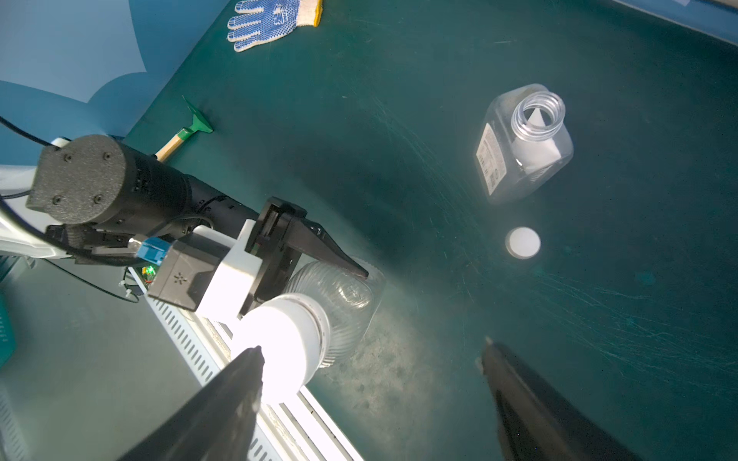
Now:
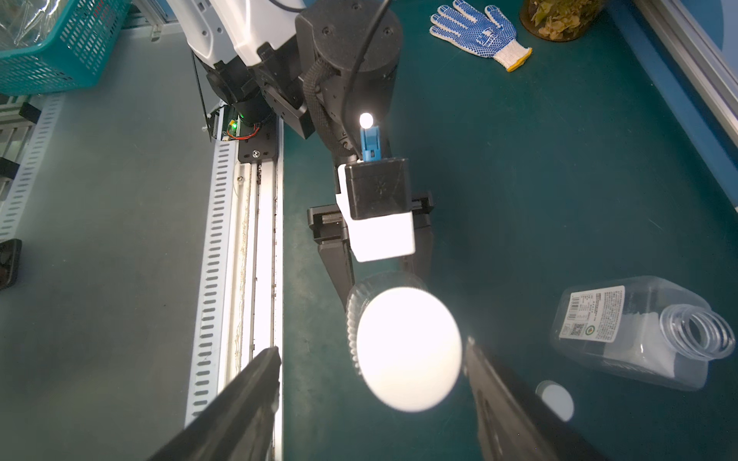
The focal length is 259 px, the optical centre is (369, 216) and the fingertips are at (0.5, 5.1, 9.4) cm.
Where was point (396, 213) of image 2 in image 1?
[213, 273]
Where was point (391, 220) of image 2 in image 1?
[217, 282]
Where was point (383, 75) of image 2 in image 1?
[134, 189]
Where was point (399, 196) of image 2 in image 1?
[202, 263]
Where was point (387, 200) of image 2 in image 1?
[198, 277]
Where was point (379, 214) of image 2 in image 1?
[205, 289]
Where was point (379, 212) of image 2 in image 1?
[203, 288]
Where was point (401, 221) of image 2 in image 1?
[224, 275]
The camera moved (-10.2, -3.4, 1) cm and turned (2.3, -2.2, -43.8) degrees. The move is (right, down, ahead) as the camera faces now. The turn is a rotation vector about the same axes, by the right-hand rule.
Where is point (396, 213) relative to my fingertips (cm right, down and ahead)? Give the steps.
Match in image 1: (213, 273)
Lens distortion: small
With the camera's turn undone = (213, 273) rotated by (-2.3, 2.2, 43.8) degrees = (226, 164)
Disparity in x = 226 − 396 = -170 px
Pixels from centre = 226 − 369 = -143 px
Depth = (focal length × move right − pixels from centre × move ahead) ÷ disparity = (259 × (-10.2) − (-143) × 1) ÷ (-170) = (-2641.8 − (-143)) ÷ (-170) = -2498.8 ÷ (-170) = 14.7 cm
Right of the camera = (x − centre x) × depth ÷ focal length = (396 − 369) × 14.7 ÷ 259 = 1.5 cm
Down from the camera = (y − centre y) × depth ÷ focal length = (213 − 216) × 14.7 ÷ 259 = -0.2 cm
Offset = (right, down, depth) − fingertips = (1.5, -0.2, 14.7) − (0.5, 5.1, 9.4) = (1.0, -5.3, 5.3) cm
Between the fingers? no
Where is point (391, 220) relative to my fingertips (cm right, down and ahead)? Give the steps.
Match in image 1: (217, 282)
Lens distortion: small
With the camera's turn undone = (217, 282) rotated by (-2.3, 2.2, 43.8) degrees = (222, 173)
Disparity in x = 222 − 391 = -169 px
Pixels from centre = 222 − 369 = -147 px
Depth = (focal length × move right − pixels from centre × move ahead) ÷ disparity = (259 × (-10.2) − (-147) × 1) ÷ (-169) = (-2641.8 − (-147)) ÷ (-169) = -2494.8 ÷ (-169) = 14.8 cm
Right of the camera = (x − centre x) × depth ÷ focal length = (391 − 369) × 14.8 ÷ 259 = 1.3 cm
Down from the camera = (y − centre y) × depth ÷ focal length = (220 − 216) × 14.8 ÷ 259 = 0.2 cm
Offset = (right, down, depth) − fingertips = (1.3, 0.2, 14.8) − (0.5, 5.1, 9.4) = (0.8, -4.9, 5.4) cm
Between the fingers? no
